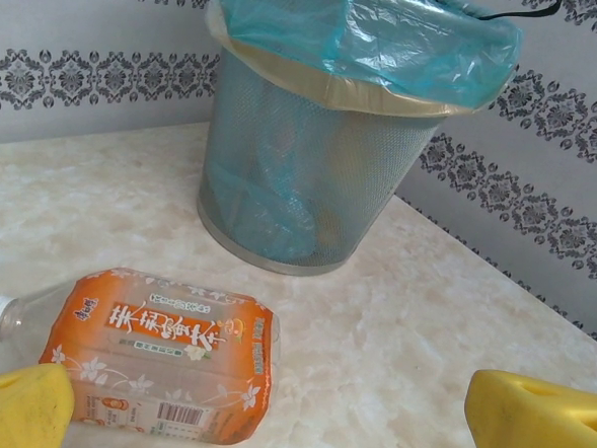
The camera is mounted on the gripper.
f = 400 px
The approach-axis offset between the TCP and the bottle at x=163, y=356 is 119 millimetres.
The side-to-side move that centers the gripper on the bottle at x=163, y=356 is 64 millimetres left.
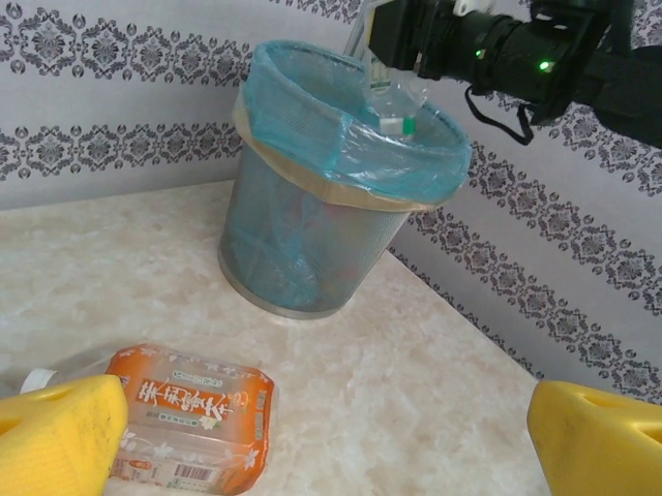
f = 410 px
The approach-axis offset between the TCP and the bin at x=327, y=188 is 317 millimetres.
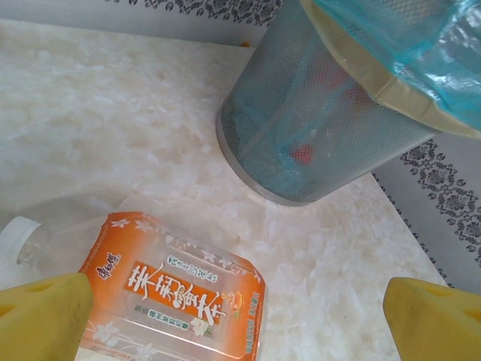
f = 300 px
The approach-axis offset between the TCP and the white cap is 91 millimetres.
